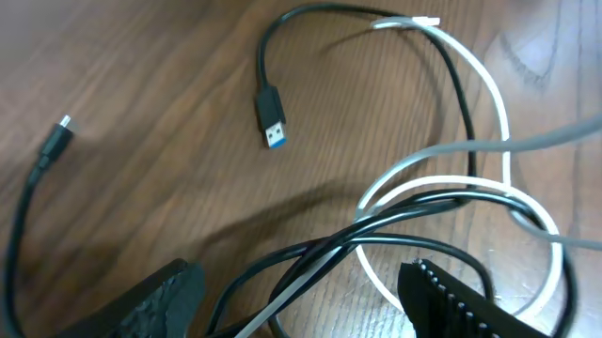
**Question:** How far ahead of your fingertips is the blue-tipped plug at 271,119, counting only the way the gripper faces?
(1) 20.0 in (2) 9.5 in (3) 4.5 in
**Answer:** 3

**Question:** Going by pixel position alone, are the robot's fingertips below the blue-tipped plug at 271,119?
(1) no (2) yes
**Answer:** 2

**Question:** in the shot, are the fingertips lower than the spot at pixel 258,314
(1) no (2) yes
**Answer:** 1

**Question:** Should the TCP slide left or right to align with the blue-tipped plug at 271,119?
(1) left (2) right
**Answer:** 1

